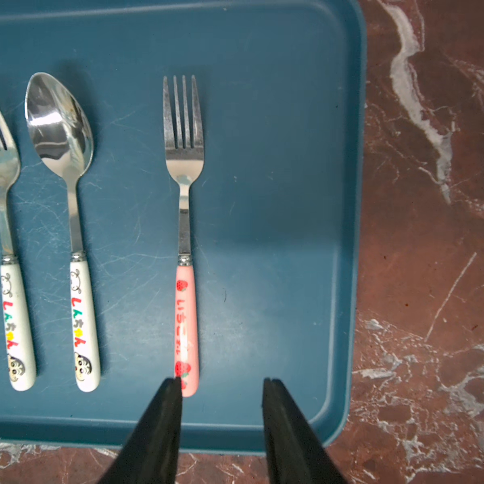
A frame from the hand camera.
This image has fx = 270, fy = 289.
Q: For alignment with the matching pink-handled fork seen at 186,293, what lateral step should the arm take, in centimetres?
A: 2 cm to the left.
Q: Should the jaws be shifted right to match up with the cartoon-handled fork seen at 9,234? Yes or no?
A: No.
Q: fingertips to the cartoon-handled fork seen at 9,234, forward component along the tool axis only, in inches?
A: 4 in.
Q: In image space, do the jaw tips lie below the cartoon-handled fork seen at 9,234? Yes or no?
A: Yes.
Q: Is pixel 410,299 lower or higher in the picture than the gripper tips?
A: Higher.
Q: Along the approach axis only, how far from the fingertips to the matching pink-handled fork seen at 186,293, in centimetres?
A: 7 cm.
